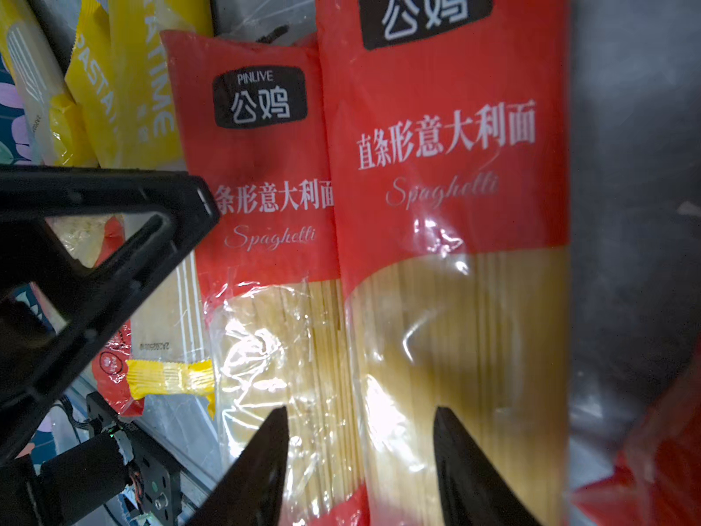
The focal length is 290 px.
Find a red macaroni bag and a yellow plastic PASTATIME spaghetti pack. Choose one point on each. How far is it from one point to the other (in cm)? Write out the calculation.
Red macaroni bag: at (247, 90), depth ≈ 12.1 cm
Yellow plastic PASTATIME spaghetti pack: at (54, 117), depth ≈ 24.5 cm
Difference across the image ≈ 21.2 cm
Depth difference = 24.5 - 12.1 = 12.4 cm
Total distance = sqrt(difference across the image^2 + depth difference^2) = sqrt(21.2^2 + 12.4^2) = 24.6 cm
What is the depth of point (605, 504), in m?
0.094
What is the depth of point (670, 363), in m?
0.096
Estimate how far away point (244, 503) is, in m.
0.063
